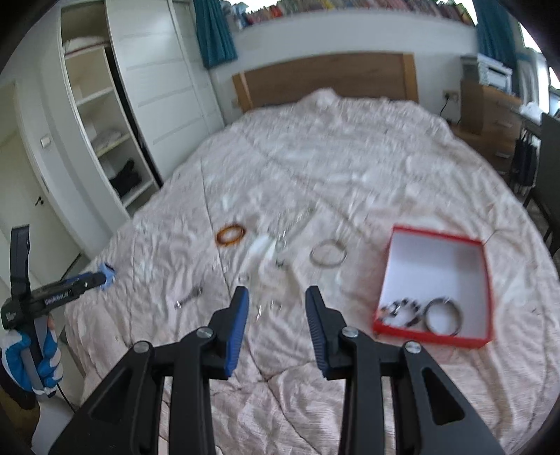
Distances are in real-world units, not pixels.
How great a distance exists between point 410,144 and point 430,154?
125 millimetres

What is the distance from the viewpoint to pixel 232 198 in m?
0.660

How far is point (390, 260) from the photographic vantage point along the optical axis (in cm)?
36.1

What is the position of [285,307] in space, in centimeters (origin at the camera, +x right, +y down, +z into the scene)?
(1.4, 11.9, 34.4)

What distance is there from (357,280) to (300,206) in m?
0.255

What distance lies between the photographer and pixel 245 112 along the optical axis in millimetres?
1761

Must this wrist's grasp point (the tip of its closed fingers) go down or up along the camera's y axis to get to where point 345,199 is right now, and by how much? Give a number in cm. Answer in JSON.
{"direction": "up", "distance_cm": 12.8}

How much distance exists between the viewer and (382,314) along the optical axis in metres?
0.291

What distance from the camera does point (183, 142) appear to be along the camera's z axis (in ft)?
4.727

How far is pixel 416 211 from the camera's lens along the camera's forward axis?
41.7 centimetres

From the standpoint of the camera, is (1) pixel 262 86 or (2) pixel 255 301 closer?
(2) pixel 255 301

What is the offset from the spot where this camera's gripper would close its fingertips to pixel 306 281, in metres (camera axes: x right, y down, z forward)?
(0.050, 0.044, 0.240)

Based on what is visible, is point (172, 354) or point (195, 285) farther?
point (195, 285)

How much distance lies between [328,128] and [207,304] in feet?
3.308

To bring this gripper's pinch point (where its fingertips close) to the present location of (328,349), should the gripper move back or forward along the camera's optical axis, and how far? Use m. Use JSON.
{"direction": "back", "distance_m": 0.061}

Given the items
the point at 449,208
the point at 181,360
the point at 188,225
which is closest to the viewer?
the point at 181,360

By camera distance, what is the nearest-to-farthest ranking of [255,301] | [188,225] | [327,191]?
[255,301] < [327,191] < [188,225]

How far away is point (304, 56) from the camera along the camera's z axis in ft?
4.293

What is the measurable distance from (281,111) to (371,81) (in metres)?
0.797

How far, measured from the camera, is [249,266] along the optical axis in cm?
42.5

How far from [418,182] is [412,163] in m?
0.136

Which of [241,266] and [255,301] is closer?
[255,301]

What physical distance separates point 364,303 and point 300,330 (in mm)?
111

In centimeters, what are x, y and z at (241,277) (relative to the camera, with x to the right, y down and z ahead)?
(-6.9, 8.2, 41.2)

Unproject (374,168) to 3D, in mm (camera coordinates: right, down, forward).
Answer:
(312, -216, 614)

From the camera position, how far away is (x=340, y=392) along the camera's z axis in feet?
0.710

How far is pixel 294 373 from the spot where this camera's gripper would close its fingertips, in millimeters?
204
